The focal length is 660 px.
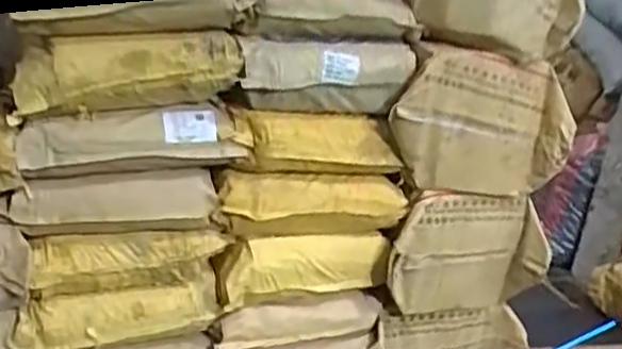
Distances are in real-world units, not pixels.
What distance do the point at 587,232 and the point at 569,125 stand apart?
113.5 centimetres

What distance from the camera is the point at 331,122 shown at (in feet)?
4.38

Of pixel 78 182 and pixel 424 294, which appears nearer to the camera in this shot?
pixel 78 182

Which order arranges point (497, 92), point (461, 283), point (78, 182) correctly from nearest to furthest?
point (78, 182)
point (497, 92)
point (461, 283)

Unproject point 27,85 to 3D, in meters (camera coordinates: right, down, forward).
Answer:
(-0.544, -0.170, 1.256)

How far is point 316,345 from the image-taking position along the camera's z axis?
1.51 meters

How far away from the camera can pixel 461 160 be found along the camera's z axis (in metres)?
1.48

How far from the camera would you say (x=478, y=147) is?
147.8 cm

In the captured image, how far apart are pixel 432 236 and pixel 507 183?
8.66 inches

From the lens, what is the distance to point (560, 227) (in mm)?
2492

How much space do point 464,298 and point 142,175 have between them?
32.24 inches

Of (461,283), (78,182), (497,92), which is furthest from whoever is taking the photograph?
(461,283)

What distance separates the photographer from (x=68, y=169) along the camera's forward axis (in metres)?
1.25

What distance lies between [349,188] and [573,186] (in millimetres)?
1354

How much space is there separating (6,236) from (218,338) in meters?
0.48

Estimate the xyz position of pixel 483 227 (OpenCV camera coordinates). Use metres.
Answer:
(0.400, 0.123, 1.526)

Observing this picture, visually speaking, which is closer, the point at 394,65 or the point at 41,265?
the point at 41,265

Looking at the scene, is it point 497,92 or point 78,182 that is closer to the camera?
point 78,182

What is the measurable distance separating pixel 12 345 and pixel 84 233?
26.7 cm

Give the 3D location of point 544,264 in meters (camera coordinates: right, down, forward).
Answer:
(0.554, 0.213, 1.554)

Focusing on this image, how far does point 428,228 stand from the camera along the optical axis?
1493 mm

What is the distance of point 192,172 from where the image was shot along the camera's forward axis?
136.9cm

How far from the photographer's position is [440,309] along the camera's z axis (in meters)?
1.57
